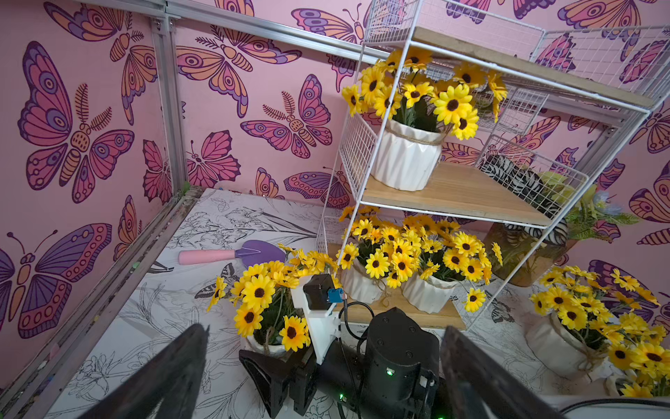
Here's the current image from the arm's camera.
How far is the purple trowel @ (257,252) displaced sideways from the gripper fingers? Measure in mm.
Left by 140 millimetres
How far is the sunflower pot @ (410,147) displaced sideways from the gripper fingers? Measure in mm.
Right by 112 millimetres
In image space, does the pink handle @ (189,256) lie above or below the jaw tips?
Above
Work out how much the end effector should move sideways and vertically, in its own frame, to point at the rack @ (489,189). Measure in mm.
Right by 283 millimetres; down by 71 millimetres
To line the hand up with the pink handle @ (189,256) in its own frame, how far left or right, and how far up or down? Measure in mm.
Left by 260 millimetres; down by 202 millimetres
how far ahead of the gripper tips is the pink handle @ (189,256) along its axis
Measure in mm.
302 millimetres
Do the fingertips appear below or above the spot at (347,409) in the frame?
Above
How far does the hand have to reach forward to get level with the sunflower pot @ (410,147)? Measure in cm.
24.1 centimetres
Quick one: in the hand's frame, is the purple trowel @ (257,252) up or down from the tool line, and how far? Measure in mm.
Down by 216 millimetres
